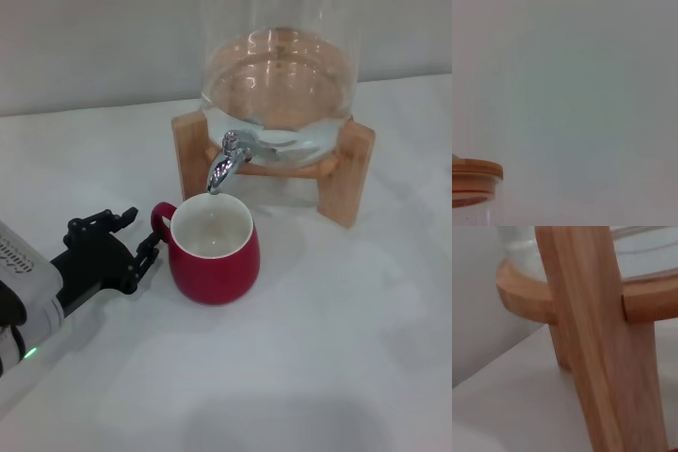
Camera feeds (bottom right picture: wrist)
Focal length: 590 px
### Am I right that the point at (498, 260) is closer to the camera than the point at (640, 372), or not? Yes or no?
no

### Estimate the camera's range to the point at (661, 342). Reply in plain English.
I'd estimate 0.422m.

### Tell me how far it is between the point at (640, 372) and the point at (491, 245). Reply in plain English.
Estimated: 0.236m.

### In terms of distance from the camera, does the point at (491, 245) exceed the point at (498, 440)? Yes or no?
yes

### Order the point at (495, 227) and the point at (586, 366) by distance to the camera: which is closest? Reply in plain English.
Going with the point at (586, 366).

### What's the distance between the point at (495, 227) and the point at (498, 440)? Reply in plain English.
Best guess: 0.179m.

